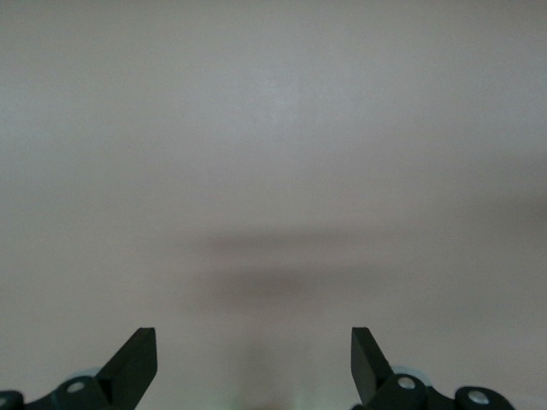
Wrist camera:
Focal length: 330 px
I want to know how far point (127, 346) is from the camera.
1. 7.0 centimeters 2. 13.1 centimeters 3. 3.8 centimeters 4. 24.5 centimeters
2
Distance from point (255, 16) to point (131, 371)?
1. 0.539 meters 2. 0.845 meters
1
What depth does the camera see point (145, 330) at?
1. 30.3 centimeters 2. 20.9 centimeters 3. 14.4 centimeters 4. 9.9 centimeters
3
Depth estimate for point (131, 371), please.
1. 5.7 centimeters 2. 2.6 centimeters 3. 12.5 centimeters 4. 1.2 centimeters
3
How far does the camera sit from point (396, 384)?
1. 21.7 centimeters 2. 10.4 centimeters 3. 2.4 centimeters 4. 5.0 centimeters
2
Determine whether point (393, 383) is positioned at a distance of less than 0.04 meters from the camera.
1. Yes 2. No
2
